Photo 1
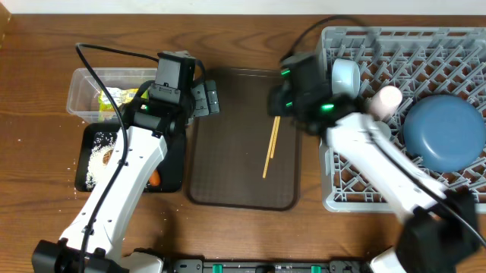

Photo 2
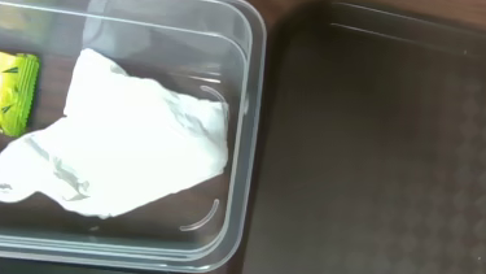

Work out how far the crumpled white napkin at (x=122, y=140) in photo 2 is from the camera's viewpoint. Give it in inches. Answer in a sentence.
That's 10.9 inches.
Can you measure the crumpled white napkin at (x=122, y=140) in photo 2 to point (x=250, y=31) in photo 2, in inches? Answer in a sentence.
The distance is about 4.7 inches.
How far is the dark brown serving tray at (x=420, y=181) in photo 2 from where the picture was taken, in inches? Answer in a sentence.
The dark brown serving tray at (x=420, y=181) in photo 2 sits about 11.3 inches away.
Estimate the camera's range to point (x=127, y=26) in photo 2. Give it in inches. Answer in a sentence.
The depth is 9.8 inches.
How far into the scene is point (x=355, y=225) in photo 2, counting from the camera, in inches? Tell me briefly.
Roughly 11.0 inches from the viewpoint.
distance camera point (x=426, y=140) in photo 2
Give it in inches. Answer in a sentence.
The depth is 11.6 inches.
